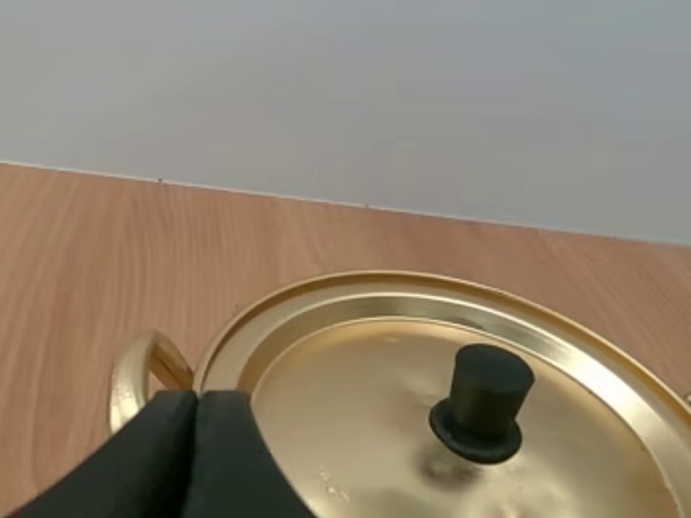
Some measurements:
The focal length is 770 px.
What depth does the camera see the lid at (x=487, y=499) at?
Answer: ~21.4 centimeters.
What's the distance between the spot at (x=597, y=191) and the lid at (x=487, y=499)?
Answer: ~36.4 centimeters.
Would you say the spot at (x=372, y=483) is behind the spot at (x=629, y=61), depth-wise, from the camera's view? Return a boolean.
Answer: False
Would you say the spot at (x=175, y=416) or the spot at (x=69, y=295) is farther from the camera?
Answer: The spot at (x=69, y=295).
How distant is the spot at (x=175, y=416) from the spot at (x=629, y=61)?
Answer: ~45.1 centimeters.
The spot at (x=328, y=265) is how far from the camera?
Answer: ~44.6 centimeters.
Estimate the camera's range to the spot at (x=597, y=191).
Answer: ~53.4 centimeters.
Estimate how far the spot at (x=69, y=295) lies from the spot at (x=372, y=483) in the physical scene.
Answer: ~21.7 centimeters.
